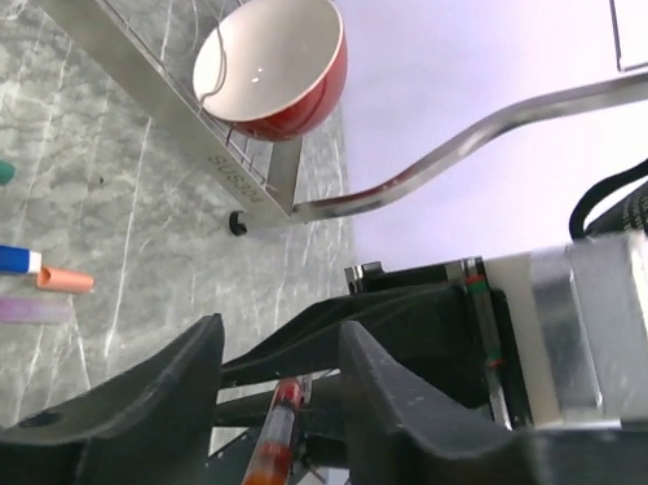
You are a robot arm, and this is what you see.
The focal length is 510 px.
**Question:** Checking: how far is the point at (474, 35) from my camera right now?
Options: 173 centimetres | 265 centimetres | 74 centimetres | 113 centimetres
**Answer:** 74 centimetres

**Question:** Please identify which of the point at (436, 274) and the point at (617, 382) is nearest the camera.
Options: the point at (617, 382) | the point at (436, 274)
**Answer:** the point at (617, 382)

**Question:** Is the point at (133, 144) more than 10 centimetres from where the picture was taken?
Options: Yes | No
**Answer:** Yes

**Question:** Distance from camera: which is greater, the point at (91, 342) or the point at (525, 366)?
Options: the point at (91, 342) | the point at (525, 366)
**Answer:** the point at (91, 342)

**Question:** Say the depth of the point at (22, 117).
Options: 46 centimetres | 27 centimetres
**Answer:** 27 centimetres

